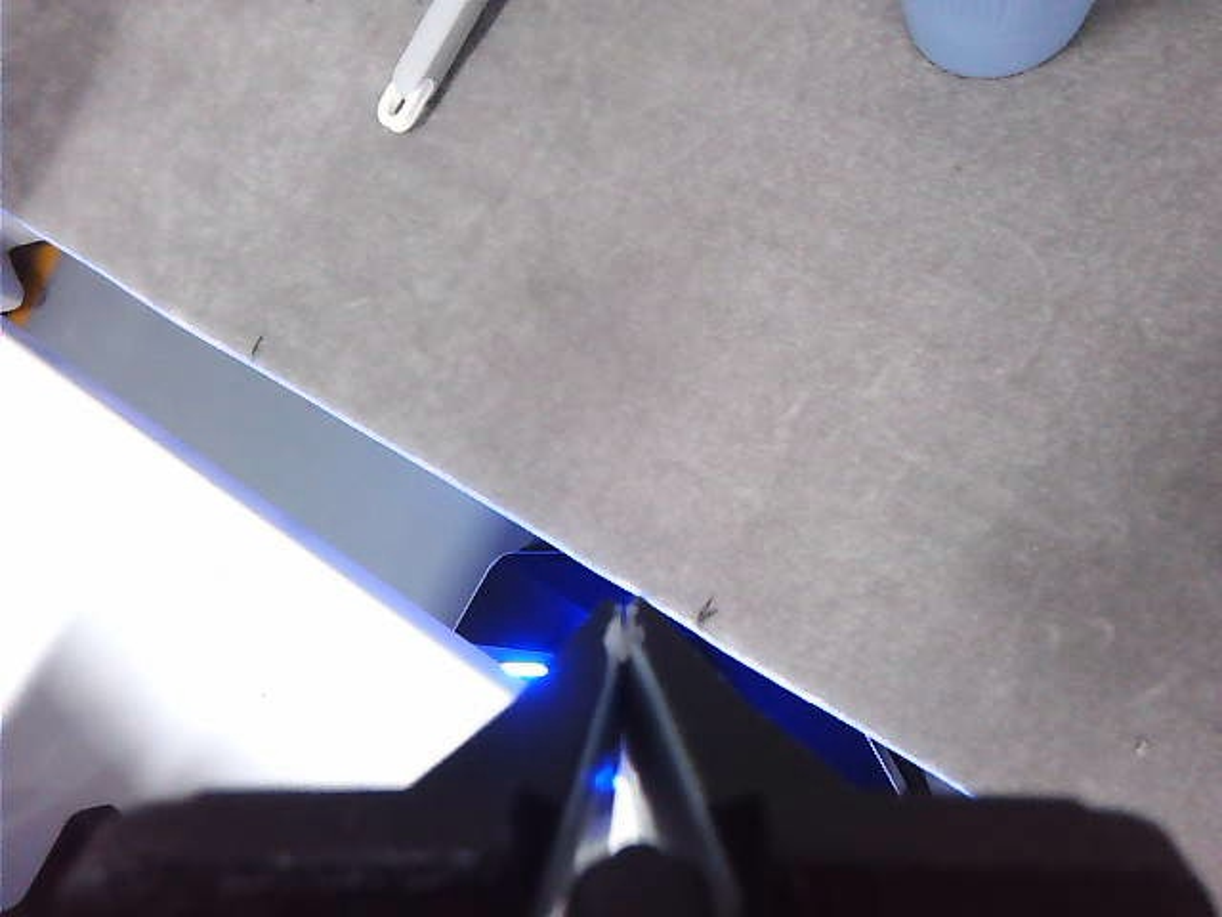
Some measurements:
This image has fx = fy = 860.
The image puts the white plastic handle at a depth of 34.5 centimetres.
